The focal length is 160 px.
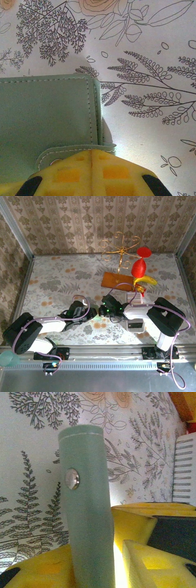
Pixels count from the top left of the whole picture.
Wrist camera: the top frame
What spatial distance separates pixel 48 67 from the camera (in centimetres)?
12.5

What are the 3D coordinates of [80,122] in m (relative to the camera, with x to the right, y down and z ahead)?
(-0.010, 0.014, 0.092)

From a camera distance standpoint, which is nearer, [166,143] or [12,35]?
[166,143]

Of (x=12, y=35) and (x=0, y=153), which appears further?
(x=12, y=35)

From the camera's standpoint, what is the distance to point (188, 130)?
79 mm

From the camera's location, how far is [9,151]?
0.292 feet

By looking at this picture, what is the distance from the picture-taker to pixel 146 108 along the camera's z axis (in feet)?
0.290

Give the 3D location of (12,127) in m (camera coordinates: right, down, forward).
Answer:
(-0.049, 0.017, 0.088)

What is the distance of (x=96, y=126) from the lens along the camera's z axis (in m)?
0.098

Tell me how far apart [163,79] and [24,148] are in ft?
0.281

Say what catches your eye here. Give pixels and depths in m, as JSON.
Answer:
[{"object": "card holder", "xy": [27, 130], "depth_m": 0.089}]

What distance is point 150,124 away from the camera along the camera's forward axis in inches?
3.46

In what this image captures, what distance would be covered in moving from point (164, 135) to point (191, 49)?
0.043 m

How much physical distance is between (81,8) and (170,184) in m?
0.119

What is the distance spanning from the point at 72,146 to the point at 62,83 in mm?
36

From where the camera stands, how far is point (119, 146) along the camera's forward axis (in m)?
0.097

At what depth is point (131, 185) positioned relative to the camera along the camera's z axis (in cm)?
5.9

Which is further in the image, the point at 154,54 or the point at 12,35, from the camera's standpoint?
the point at 12,35
